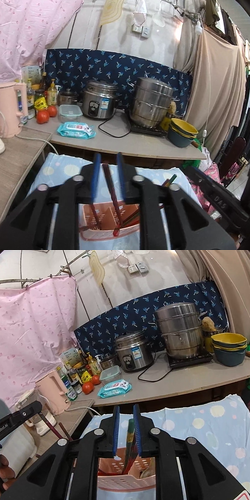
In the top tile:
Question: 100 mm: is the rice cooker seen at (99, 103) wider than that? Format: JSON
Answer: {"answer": true}

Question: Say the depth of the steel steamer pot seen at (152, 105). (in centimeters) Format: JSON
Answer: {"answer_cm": 69.0}

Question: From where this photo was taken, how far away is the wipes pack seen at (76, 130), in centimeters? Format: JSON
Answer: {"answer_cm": 59.1}

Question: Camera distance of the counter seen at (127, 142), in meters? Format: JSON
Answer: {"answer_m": 0.663}

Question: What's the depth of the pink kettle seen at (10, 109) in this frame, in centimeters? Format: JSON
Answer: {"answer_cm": 38.1}

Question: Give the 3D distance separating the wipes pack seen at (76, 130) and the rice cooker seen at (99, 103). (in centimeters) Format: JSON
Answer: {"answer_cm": 26.8}

